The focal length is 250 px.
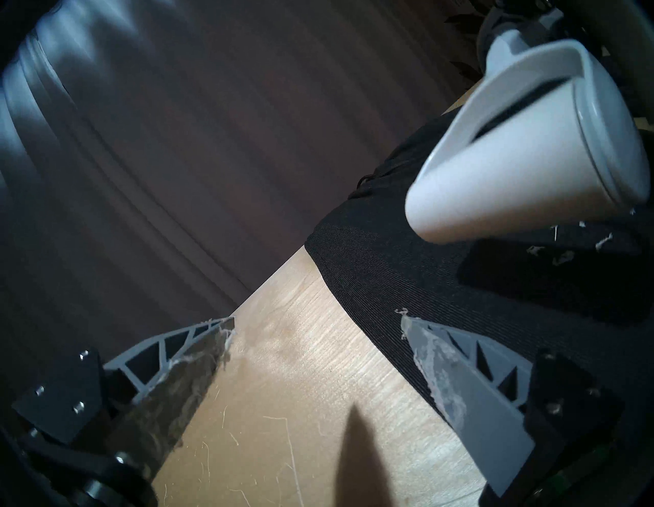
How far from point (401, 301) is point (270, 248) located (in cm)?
102.0

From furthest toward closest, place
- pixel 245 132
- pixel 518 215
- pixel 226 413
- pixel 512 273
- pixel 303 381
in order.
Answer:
pixel 245 132 → pixel 226 413 → pixel 303 381 → pixel 512 273 → pixel 518 215

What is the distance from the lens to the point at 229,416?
0.226 metres

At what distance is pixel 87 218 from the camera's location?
89.7 cm

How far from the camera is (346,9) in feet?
3.249

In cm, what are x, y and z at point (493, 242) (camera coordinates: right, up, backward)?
(11.8, 0.6, -16.2)

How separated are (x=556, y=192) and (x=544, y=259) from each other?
80 millimetres

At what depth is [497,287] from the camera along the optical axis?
135 mm

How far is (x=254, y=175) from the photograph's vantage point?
3.578 feet

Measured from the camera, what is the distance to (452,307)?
0.147 metres

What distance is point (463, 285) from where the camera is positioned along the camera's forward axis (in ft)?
0.505

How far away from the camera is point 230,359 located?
1.090 ft

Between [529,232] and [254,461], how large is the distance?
0.248 metres

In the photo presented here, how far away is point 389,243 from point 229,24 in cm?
130.1

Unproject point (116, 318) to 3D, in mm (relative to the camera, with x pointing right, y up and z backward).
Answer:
(-937, -300, -994)

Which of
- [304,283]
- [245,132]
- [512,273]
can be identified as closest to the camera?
[512,273]

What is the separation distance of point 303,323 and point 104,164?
117.2 cm

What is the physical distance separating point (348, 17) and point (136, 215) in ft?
4.305

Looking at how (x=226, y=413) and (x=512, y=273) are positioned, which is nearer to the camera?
(x=512, y=273)

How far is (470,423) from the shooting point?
0.061m

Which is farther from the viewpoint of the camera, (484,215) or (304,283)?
(304,283)

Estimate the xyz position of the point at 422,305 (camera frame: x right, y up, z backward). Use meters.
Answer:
(0.067, -0.036, -0.165)

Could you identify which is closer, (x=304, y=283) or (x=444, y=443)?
(x=444, y=443)
